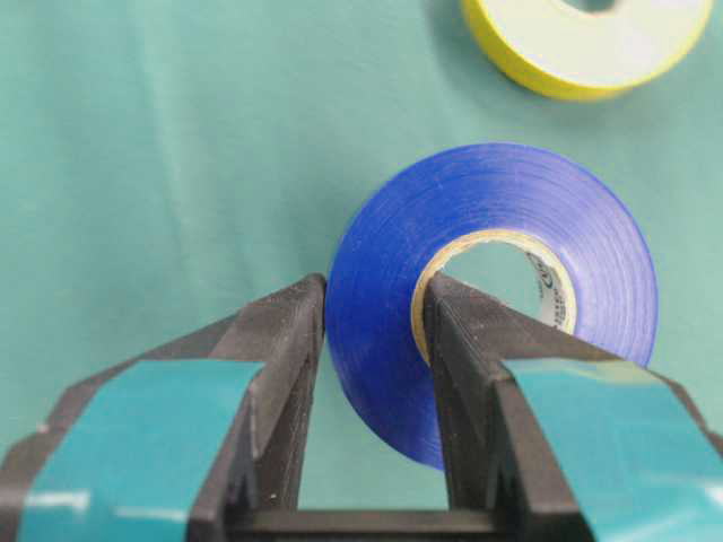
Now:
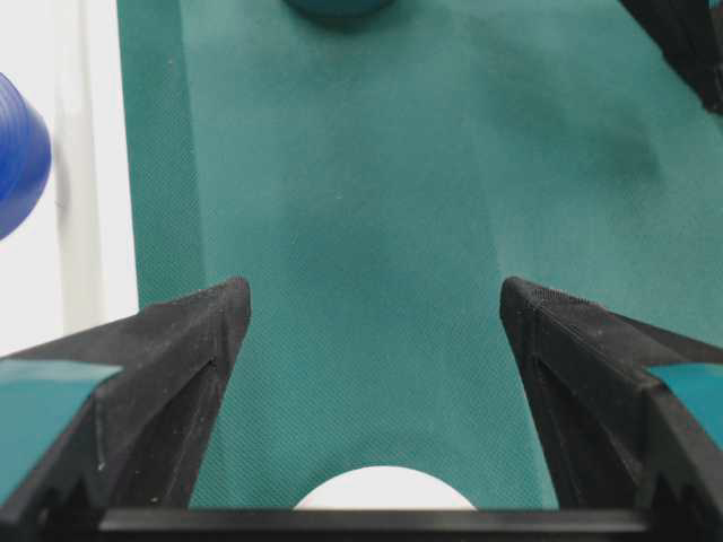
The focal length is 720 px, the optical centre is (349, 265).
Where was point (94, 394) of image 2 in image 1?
on the gripper
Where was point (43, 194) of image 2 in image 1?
out of view
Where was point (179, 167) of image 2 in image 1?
out of view
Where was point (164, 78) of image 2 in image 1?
out of view
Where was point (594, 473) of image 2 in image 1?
on the gripper
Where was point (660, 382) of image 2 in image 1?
on the gripper
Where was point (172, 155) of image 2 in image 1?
out of view
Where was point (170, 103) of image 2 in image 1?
out of view
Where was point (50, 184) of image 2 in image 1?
out of view
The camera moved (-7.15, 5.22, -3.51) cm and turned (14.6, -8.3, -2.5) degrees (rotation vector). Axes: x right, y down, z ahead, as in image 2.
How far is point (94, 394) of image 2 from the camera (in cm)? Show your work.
In image 1: it moves with the camera, so can't triangulate
Estimated depth ≈ 9.3 cm
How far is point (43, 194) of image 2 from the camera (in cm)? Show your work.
In image 1: out of view, so can't triangulate
Estimated depth ≈ 27.3 cm
